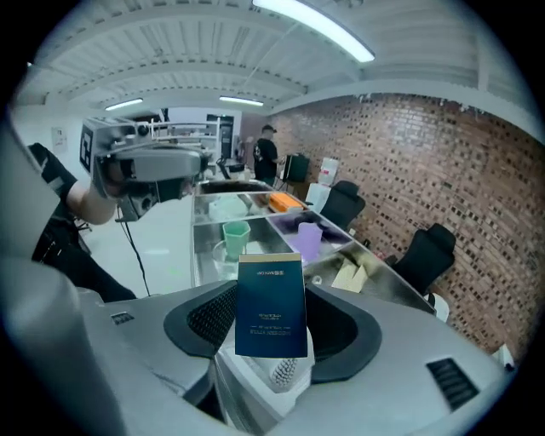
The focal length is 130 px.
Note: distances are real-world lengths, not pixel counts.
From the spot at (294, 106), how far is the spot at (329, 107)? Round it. It's about 169 cm.
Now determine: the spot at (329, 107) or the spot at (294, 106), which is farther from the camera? The spot at (294, 106) is the more distant one.
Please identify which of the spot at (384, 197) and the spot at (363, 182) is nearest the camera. The spot at (384, 197), I think.
